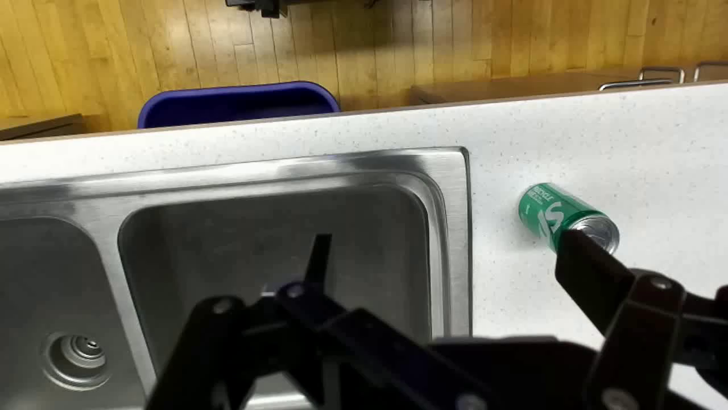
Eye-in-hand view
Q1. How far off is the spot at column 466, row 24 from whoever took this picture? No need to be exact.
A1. Roughly 1.24 meters

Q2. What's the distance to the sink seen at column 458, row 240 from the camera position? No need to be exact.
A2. Roughly 0.49 meters

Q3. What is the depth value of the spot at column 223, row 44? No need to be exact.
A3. Roughly 1.24 meters

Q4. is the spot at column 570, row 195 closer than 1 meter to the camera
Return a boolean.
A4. True

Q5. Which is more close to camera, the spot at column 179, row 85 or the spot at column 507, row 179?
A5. The spot at column 507, row 179

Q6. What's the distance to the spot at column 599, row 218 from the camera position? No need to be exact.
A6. Roughly 0.40 meters

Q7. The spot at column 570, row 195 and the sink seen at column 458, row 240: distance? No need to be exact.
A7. Roughly 0.13 meters

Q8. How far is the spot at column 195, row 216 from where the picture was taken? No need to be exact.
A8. Roughly 0.57 meters

